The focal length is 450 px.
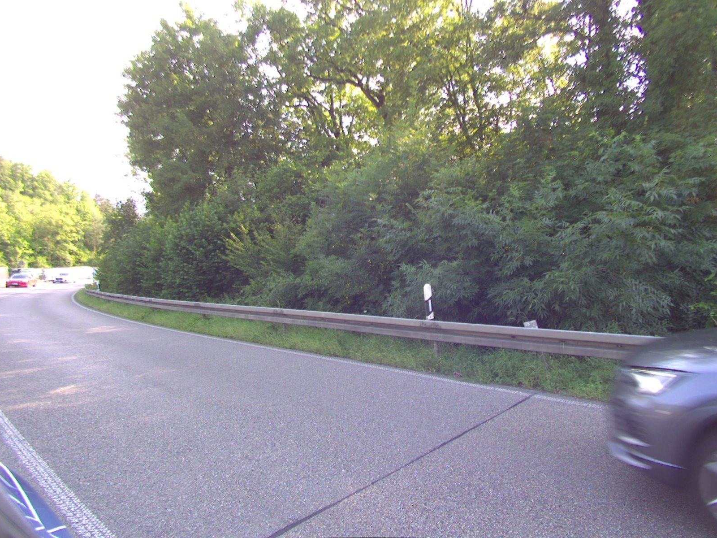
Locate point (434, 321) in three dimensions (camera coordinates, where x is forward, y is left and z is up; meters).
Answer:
(7.00, -1.20, -0.80)

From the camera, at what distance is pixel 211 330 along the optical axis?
38.2 ft

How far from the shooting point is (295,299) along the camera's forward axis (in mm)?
13297

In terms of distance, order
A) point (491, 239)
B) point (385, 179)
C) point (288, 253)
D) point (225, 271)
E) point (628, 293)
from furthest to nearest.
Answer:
1. point (225, 271)
2. point (288, 253)
3. point (385, 179)
4. point (491, 239)
5. point (628, 293)

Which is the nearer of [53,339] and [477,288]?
[477,288]

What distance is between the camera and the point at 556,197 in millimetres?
7820

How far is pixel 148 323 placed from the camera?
49.2ft

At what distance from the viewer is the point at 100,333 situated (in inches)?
479

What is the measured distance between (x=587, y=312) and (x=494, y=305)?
1.49 m

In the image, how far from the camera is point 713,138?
7483 mm

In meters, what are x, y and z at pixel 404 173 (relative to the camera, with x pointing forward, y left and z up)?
(11.39, -1.19, 2.36)

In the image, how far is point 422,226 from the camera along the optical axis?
979 cm

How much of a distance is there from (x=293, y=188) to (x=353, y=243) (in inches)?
426

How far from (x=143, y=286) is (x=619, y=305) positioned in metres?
20.5

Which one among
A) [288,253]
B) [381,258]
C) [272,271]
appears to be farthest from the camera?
[288,253]

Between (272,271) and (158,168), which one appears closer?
(272,271)

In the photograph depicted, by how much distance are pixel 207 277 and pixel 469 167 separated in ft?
38.3

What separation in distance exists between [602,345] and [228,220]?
50.4 ft

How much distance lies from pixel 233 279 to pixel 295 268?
13.7ft

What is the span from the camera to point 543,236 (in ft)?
24.1

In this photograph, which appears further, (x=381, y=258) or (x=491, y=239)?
(x=381, y=258)

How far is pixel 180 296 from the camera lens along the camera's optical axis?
1845cm

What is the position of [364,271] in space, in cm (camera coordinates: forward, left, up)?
(1023, -14, -4)
